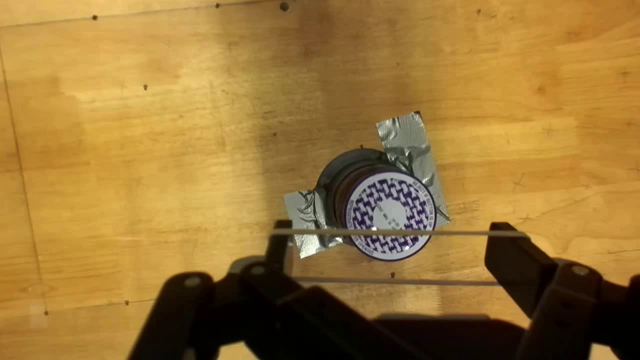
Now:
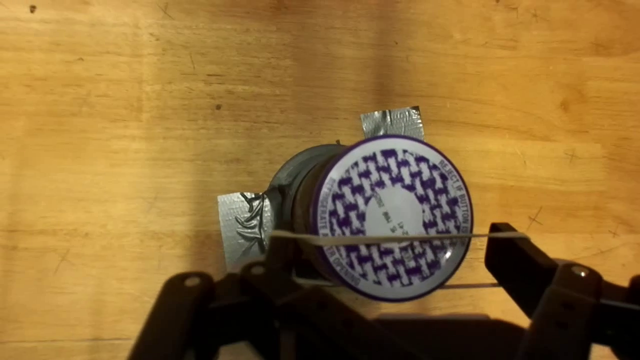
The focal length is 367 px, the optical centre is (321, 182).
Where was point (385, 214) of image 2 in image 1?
[384, 215]
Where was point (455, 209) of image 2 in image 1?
[424, 207]
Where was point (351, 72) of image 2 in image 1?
[365, 92]
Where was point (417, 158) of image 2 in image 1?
[399, 181]
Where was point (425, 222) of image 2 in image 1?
[407, 216]
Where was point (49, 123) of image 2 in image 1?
[170, 162]
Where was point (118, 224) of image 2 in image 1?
[224, 221]
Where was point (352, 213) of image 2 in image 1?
[365, 216]
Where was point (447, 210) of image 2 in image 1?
[420, 208]
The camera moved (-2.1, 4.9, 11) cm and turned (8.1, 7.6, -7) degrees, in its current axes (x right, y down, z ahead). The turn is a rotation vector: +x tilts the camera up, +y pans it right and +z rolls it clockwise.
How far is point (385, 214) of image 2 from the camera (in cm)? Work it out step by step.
Same point in image 1: (384, 215)
Lens distortion: small
Without the rotation = (384, 215) rotated by (-8.1, -7.6, 7) degrees = (328, 272)
Shift in y = 272 - 214 = 58 px
Pixels from centre = 272 - 182 = 90 px
Depth = (focal length * move down - pixels from centre * move ahead) / shift = (367 * 4.9 - 90 * 11) / 58 = (1798.3 - 990) / 58 = 808.3 / 58 = 13.9 cm
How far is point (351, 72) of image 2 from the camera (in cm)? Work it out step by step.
Same point in image 1: (365, 92)
Lens distortion: small
Without the rotation = (365, 92) rotated by (-8.1, -7.6, 7) degrees = (323, 149)
Shift in y = 149 - 72 = 77 px
Pixels from centre = 149 - 182 = -33 px
Depth = (focal length * move down - pixels from centre * move ahead) / shift = (367 * 4.9 - (-33) * 11) / 77 = (1798.3 - (-363)) / 77 = 2161.3 / 77 = 28.1 cm
